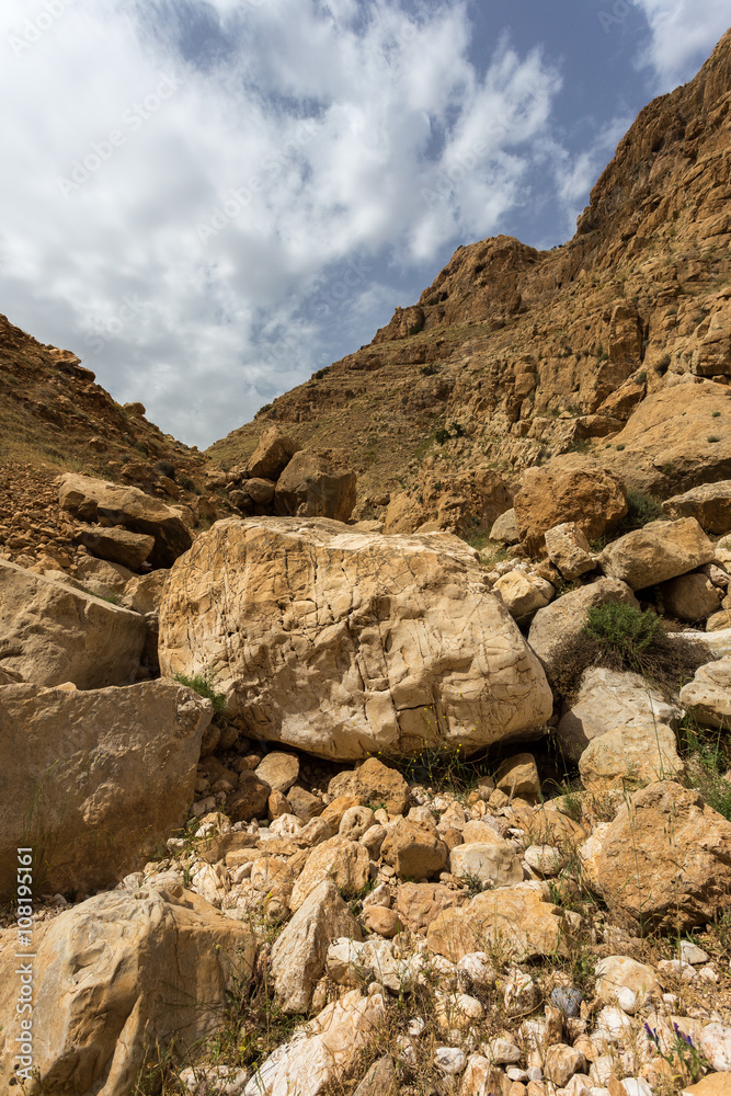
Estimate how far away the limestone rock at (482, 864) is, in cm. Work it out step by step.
Edge pixels: (450, 865), (522, 866)
True span ≈ 37.3 cm
Span in pixels = √((522 - 450)² + (866 - 865)²) = 72 px
Focal length ≈ 470 px
Distance from the camera = focal length · true span / span in pixels = 470 · 37.3 / 72 = 243.5 cm
